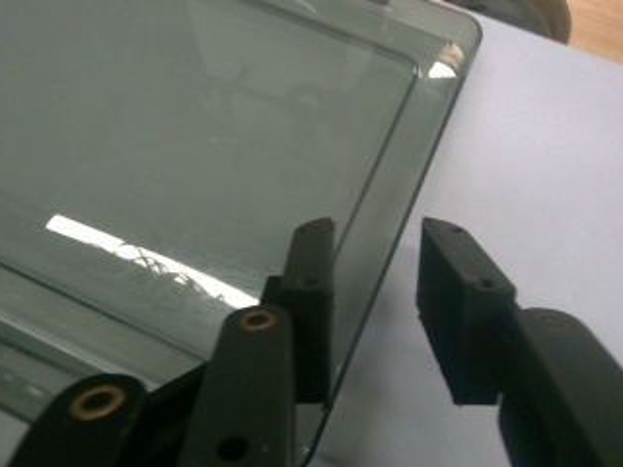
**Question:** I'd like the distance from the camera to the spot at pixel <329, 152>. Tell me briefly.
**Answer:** The spot at pixel <329, 152> sits about 12.0 centimeters away.

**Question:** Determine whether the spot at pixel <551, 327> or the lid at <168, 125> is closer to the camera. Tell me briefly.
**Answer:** The spot at pixel <551, 327>, I think.

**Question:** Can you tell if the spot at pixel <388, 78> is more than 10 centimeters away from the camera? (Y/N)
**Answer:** Y

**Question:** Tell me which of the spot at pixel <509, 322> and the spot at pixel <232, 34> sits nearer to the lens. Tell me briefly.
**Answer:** Going with the spot at pixel <509, 322>.

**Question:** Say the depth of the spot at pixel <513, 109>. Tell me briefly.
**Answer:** Looks like 13.0 centimeters.

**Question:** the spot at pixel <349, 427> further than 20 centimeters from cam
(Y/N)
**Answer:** N

